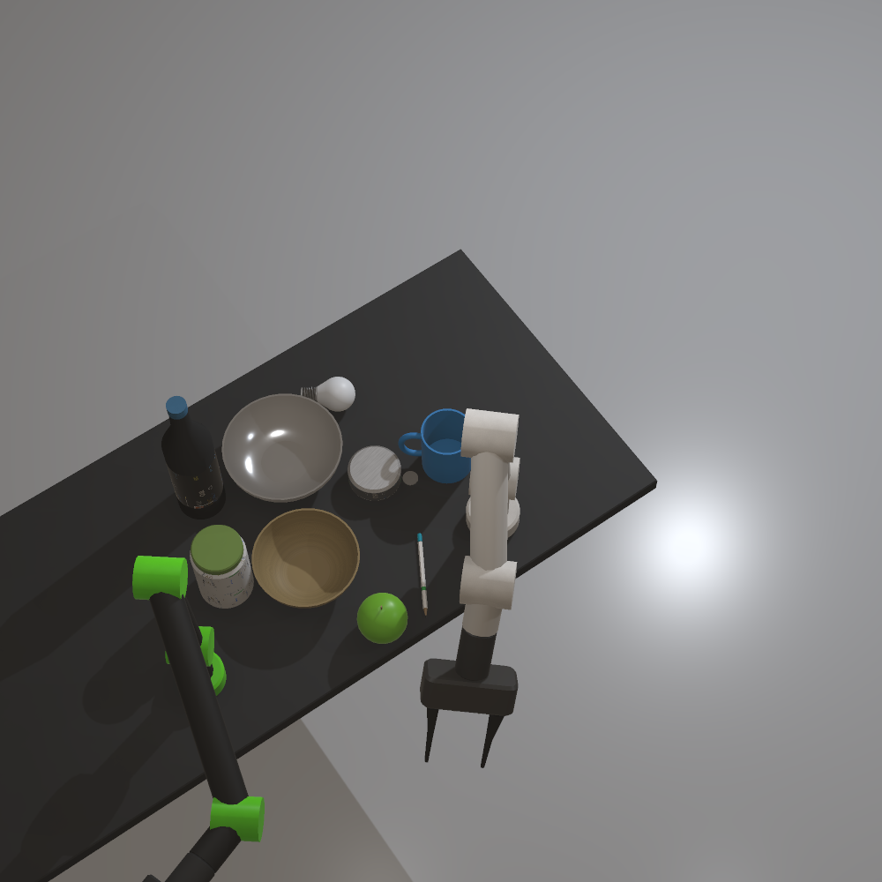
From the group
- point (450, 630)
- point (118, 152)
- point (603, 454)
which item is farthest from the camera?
point (118, 152)

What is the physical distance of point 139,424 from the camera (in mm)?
3699

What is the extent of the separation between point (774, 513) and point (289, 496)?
121.5 centimetres

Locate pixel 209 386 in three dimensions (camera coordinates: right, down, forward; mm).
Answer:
(-490, -115, 3742)

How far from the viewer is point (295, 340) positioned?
3796 millimetres

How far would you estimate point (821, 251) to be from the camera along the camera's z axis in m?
3.896

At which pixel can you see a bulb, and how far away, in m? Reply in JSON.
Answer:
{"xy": [332, 393], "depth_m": 2.845}

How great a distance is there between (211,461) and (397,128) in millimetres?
1604

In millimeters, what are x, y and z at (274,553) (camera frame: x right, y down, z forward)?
(-259, 175, 2750)

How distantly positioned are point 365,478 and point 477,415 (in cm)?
49.5

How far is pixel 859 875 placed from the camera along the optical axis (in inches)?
127.53

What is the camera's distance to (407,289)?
3.002 meters

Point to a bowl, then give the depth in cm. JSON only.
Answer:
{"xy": [282, 447], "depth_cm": 285.4}

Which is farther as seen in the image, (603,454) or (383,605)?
(603,454)

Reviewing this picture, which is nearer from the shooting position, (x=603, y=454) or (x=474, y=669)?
(x=474, y=669)

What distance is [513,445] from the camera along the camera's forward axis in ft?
7.617

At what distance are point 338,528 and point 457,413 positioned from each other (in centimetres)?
26.0

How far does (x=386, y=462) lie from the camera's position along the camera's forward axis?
280.5cm

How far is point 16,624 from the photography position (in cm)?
271.5
